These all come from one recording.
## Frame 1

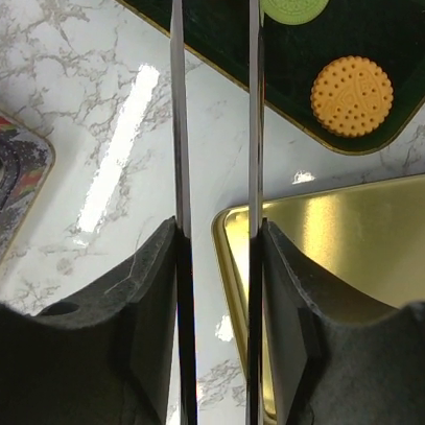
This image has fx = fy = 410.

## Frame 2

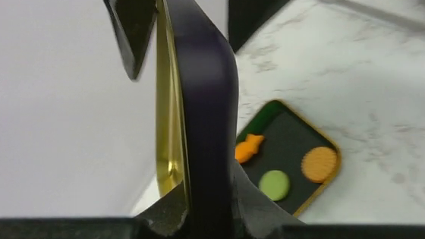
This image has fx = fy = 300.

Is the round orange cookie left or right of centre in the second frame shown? Right.
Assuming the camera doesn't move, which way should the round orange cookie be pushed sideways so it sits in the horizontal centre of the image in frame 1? Left.
